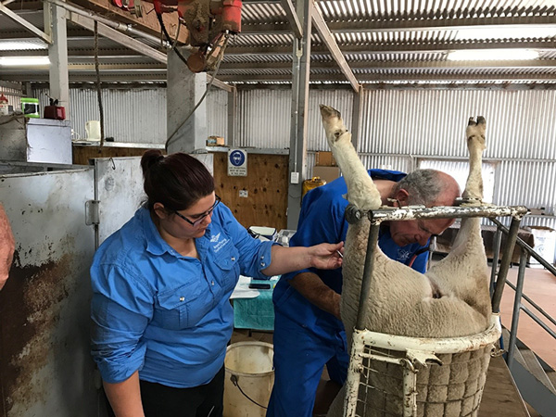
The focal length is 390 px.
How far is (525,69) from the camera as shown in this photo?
8508mm

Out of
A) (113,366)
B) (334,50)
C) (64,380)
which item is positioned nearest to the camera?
(113,366)

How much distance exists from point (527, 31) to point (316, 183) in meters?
4.42

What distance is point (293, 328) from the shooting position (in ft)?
6.61

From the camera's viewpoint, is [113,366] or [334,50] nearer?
[113,366]

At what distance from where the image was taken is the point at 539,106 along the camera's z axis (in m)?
10.1

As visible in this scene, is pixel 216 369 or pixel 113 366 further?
pixel 216 369

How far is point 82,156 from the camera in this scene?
7148 mm

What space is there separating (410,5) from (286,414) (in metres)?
5.69

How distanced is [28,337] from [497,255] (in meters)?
3.50

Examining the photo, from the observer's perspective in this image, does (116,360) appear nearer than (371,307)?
No

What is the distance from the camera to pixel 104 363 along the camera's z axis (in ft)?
4.65

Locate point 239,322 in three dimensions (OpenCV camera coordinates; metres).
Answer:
(-0.34, 1.02, 3.46)

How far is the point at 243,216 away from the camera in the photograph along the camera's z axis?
6715mm

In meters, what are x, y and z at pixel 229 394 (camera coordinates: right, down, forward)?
(-0.35, 1.32, 2.76)

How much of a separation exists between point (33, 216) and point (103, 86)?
43.1 feet

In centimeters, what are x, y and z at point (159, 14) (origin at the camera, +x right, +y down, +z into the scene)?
(-56, -93, 185)

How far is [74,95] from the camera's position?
13492 mm

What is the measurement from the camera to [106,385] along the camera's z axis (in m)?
1.47

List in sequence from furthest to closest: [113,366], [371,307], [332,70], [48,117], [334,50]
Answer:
1. [332,70]
2. [334,50]
3. [48,117]
4. [113,366]
5. [371,307]

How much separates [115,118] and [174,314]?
42.9ft

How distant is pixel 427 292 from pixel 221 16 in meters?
1.56

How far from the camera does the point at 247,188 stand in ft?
21.3
